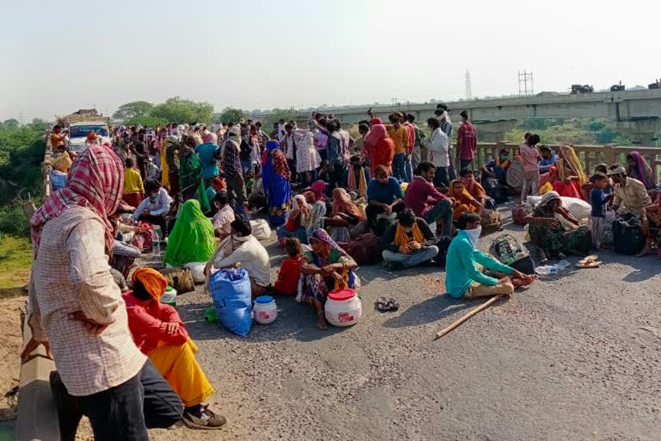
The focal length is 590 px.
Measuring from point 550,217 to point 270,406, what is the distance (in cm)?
502

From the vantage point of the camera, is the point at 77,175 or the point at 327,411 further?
the point at 327,411

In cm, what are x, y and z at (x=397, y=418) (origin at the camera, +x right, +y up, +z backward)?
(50, -147, -438)

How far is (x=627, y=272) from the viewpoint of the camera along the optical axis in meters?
7.20

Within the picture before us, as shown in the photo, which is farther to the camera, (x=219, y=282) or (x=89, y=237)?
(x=219, y=282)

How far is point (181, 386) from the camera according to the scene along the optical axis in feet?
14.0

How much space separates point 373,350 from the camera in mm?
5527

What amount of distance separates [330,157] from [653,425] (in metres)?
8.89

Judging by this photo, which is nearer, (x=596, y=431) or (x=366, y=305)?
(x=596, y=431)

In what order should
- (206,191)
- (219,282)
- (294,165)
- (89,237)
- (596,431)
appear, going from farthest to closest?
(294,165), (206,191), (219,282), (596,431), (89,237)

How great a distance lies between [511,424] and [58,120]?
42.0 m

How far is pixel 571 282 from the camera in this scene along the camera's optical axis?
22.7 ft

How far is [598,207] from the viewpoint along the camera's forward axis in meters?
8.07

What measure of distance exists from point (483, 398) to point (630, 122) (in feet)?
105

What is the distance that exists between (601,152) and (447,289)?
258 inches

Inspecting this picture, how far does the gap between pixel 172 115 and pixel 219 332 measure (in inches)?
2945

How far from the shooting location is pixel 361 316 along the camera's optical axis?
634cm

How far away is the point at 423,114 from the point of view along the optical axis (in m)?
49.9

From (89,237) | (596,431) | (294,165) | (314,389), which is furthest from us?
(294,165)

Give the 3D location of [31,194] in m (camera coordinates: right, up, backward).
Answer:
(-14.88, 1.31, -29.20)

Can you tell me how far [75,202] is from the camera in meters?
2.67

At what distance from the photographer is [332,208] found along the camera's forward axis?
354 inches

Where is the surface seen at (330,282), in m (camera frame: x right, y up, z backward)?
(0.00, -0.68, -6.39)
